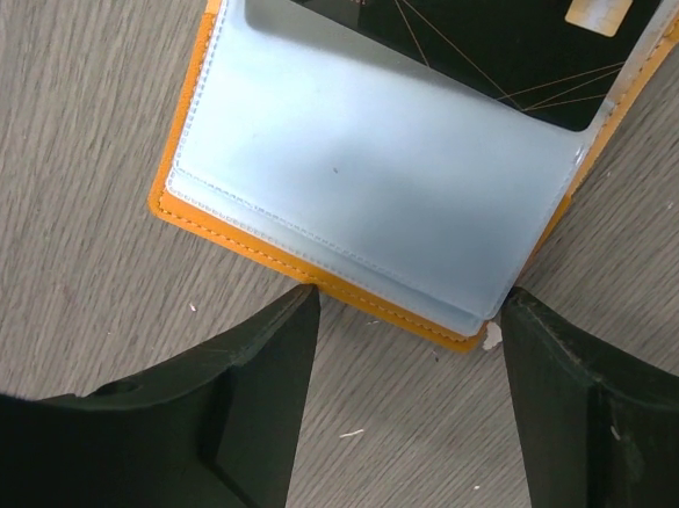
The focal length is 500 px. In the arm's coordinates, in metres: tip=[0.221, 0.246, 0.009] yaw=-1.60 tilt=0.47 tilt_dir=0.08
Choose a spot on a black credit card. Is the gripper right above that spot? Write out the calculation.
Black credit card: pixel (457, 8)
Where the gripper would land: (406, 296)
Offset right in the picture ≈ 0.012 m
Offset up in the picture ≈ 0.078 m
Picture right, in the arm's axes = (cos(yaw), sin(yaw)) = (cos(-1.60), sin(-1.60)) = (-0.029, -1.000)
Picture up, in the arm's axes = (-sin(yaw), cos(yaw)) = (1.000, -0.029)
Move = offset right * picture right + offset up * picture up = 0.012 * (-0.029, -1.000) + 0.078 * (1.000, -0.029) = (0.078, -0.014) m
New position = tip + move = (0.221, 0.246) + (0.078, -0.014) = (0.299, 0.232) m
Length of the move = sqrt(0.078^2 + (-0.014)^2) = 0.079 m
Lined up (within 0.02 m)? 0.079 >= 0.02, so no
